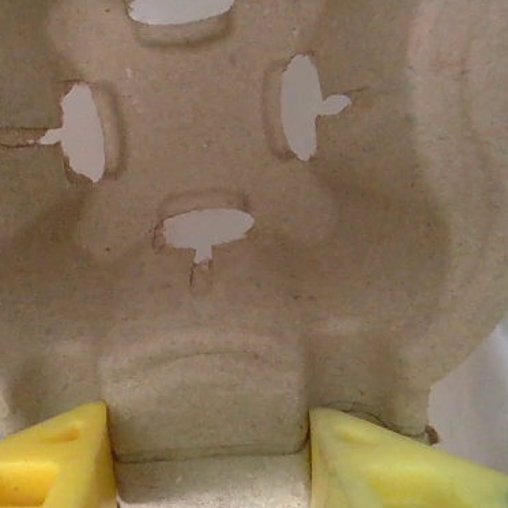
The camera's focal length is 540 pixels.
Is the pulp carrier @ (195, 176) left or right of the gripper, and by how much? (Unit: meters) left 0.004
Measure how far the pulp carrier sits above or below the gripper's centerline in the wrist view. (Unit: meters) up 0.033
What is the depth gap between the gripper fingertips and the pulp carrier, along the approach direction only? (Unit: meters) 0.041
